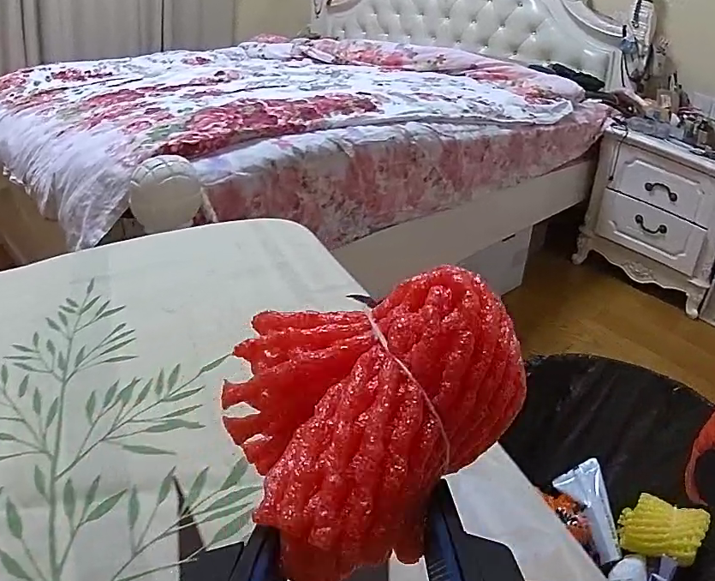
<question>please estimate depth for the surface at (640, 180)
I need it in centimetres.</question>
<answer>That's 161.9 cm.</answer>
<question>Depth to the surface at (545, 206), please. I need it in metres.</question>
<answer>Looks like 1.568 m.</answer>
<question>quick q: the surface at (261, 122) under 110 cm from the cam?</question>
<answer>yes</answer>
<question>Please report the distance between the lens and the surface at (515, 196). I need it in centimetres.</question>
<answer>Estimated at 137.6 cm.</answer>
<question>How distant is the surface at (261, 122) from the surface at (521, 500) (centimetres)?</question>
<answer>Roughly 72.8 cm.</answer>
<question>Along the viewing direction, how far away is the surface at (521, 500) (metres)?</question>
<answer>0.213 m, roughly.</answer>
